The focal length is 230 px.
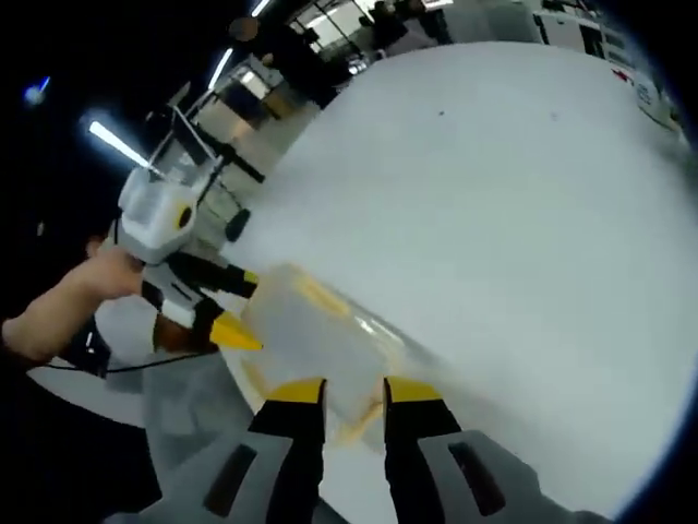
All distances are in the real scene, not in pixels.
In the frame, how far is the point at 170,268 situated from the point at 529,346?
13.19 inches

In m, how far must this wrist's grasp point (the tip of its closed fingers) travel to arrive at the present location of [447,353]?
0.096

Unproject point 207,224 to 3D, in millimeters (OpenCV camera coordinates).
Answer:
(-1264, -389, 1701)

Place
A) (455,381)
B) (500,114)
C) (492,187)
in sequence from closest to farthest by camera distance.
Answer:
(455,381) < (492,187) < (500,114)

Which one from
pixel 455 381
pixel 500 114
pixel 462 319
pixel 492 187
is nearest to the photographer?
pixel 455 381

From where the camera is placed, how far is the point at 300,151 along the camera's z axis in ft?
1.900

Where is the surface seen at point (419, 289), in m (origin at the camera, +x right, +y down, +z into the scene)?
(0.068, 0.021, 0.228)

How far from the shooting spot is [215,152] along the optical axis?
2.101ft

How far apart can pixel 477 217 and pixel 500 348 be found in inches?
5.47

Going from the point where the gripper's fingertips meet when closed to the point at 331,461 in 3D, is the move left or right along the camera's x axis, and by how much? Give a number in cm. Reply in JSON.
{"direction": "left", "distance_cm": 3.6}

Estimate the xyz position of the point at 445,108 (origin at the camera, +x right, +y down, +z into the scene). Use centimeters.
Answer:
(17.3, -30.0, 33.0)

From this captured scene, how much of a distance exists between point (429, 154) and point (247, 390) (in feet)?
1.509

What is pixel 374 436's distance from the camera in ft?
0.600

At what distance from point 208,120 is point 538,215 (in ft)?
19.106

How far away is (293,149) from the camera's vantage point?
62.8cm

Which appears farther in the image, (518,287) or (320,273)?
(320,273)

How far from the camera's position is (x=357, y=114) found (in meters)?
0.504

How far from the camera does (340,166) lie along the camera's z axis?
0.415 m

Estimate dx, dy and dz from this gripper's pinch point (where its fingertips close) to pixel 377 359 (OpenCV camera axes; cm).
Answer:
(1.4, 3.6, 9.3)

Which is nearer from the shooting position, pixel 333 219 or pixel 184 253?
pixel 184 253

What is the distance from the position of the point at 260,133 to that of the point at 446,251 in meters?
5.106

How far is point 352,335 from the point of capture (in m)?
0.248

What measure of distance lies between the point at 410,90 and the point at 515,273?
514 millimetres

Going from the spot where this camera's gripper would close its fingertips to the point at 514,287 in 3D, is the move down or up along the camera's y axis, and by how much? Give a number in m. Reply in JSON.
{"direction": "up", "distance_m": 0.038}

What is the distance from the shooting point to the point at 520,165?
0.210 meters

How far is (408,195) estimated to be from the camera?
28.9cm

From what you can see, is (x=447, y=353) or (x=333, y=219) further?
(x=333, y=219)
